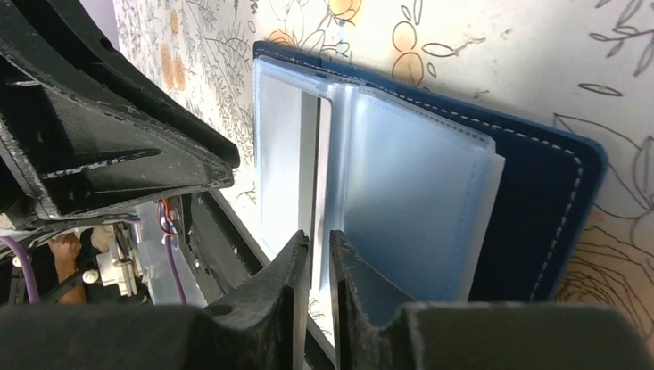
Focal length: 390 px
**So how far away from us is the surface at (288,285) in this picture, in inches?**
That's 3.5 inches.

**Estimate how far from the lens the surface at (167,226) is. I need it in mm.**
489 millimeters from the camera.

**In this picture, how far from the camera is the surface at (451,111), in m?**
I'd say 0.103 meters.

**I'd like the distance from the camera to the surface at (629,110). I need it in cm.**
Around 7.4 centimeters.

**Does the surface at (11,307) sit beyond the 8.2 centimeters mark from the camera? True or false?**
false

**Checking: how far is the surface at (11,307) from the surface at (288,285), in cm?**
It comes to 6.0 centimeters.

